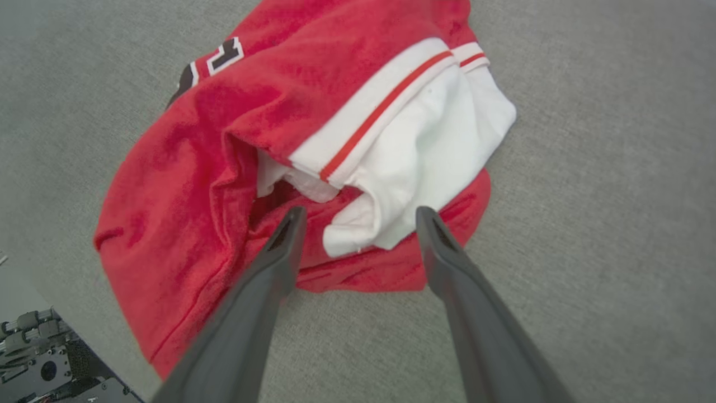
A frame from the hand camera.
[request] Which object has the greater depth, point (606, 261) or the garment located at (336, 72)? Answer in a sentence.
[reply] Point (606, 261) is the farther one.
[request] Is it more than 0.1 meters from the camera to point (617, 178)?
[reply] yep
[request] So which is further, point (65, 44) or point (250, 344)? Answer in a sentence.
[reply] The farther one is point (65, 44).
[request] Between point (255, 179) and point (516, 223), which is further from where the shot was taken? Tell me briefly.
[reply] Point (516, 223).
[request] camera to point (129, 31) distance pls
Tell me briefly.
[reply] About 0.203 meters from the camera.
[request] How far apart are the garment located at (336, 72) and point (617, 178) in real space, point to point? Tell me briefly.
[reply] Just about 0.172 meters.
